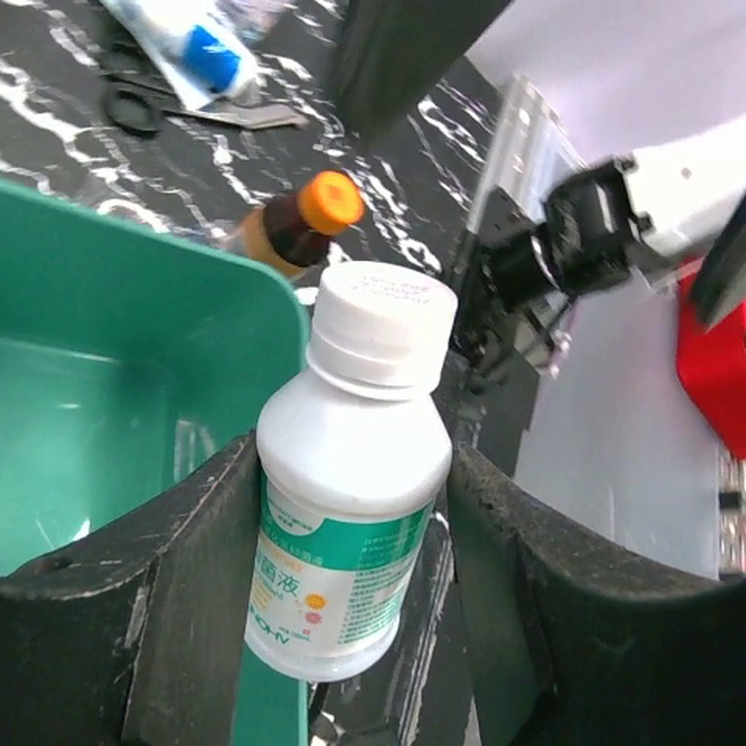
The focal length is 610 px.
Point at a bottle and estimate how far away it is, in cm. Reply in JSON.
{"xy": [350, 435], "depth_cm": 11.9}
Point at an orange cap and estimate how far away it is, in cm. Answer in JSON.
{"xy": [330, 202], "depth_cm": 30.4}
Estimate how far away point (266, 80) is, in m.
0.434
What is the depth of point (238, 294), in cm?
24.7
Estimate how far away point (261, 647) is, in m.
0.150
